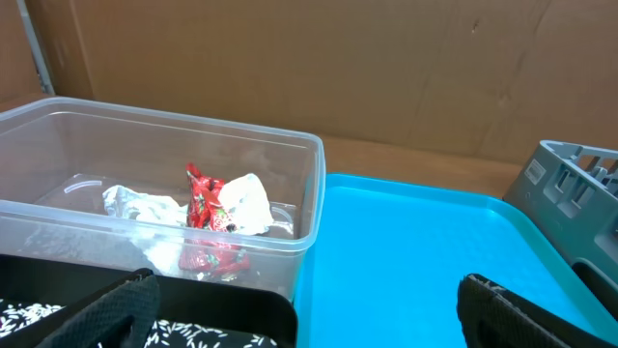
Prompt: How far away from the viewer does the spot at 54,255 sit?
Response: approx. 0.225 metres

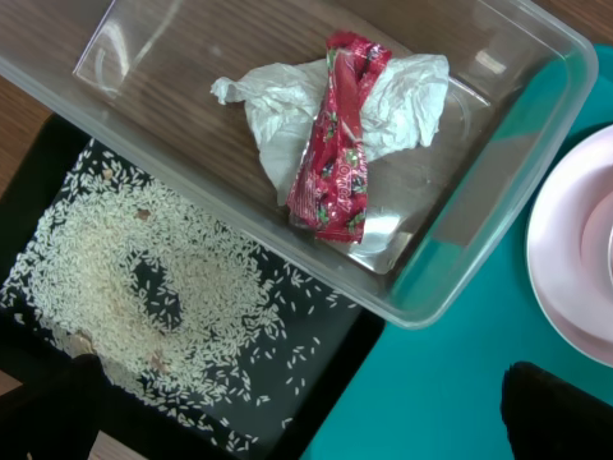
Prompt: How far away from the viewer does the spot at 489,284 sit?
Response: approx. 0.321 metres

